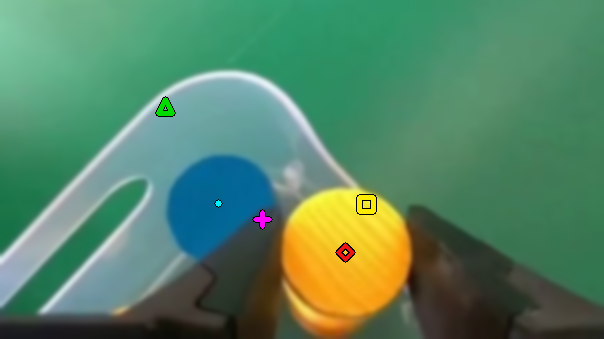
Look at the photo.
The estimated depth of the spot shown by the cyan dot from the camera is 113 mm.
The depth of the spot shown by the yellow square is 97 mm.
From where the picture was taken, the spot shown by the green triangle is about 110 mm away.
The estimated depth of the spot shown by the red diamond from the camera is 92 mm.
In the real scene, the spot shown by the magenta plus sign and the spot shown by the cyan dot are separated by 21 mm, point to point.
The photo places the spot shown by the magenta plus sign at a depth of 97 mm.
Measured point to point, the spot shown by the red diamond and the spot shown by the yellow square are 12 mm apart.
